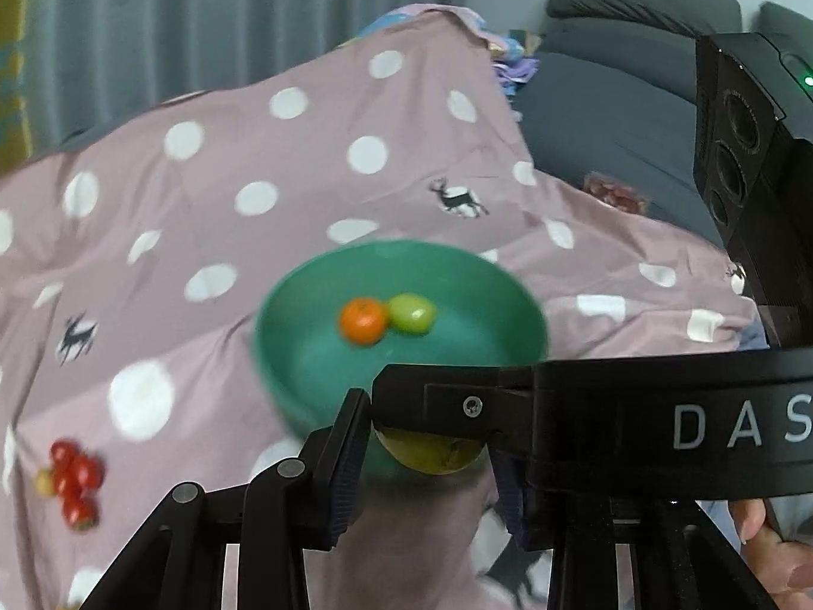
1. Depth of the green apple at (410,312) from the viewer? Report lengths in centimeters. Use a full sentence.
The camera is separated from the green apple at (410,312) by 32.6 cm.
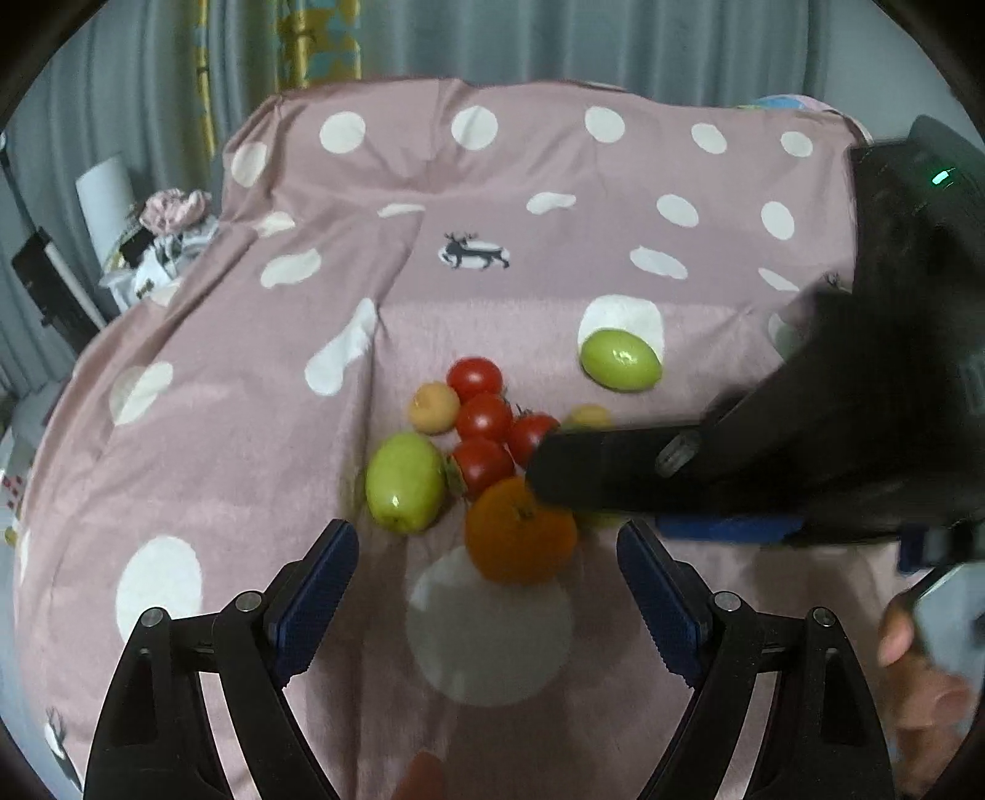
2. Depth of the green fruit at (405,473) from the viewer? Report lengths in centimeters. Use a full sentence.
The camera is separated from the green fruit at (405,473) by 14.8 cm.
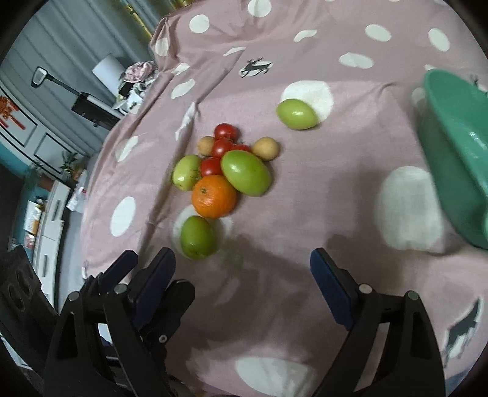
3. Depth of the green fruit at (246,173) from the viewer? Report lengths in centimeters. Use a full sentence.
The camera is separated from the green fruit at (246,173) by 15.7 cm.
